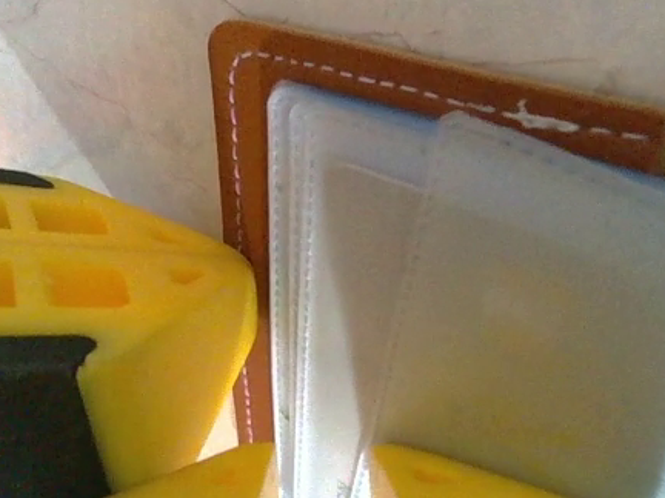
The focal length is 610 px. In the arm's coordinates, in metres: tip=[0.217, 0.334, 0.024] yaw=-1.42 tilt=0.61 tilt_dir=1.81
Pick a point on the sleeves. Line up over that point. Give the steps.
Sleeves: pixel (325, 335)
Going straight down, the gripper lands at: (366, 425)
Gap right in the image ≈ -0.008 m
Gap up in the image ≈ 0.015 m
Image right, in the arm's axes = (cos(yaw), sin(yaw)) = (cos(-1.42), sin(-1.42)) = (0.150, -0.989)
Image up, in the arm's axes = (-sin(yaw), cos(yaw)) = (0.989, 0.150)
Move = gap right × image right + gap up × image up = -0.008 × (0.150, -0.989) + 0.015 × (0.989, 0.150) = (0.014, 0.010) m
Goal = tip + move = (0.217, 0.334) + (0.014, 0.010) = (0.231, 0.344) m
Distance to move = √(0.014² + 0.010²) = 0.017 m
Lined up already (within 0.02 m)? 0.017 < 0.02, so yes
